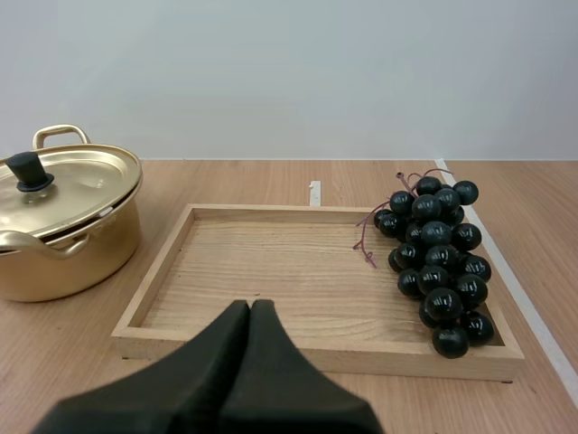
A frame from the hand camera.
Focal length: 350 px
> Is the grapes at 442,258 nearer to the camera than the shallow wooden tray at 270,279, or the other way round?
the grapes
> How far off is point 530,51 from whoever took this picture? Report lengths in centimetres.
approx. 38.3 centimetres
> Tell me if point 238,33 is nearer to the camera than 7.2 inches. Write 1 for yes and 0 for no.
0
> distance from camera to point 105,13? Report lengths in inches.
approx. 15.4 inches
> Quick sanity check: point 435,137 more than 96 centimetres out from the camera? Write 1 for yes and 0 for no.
0
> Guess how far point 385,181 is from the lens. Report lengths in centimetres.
approx. 42.9 centimetres
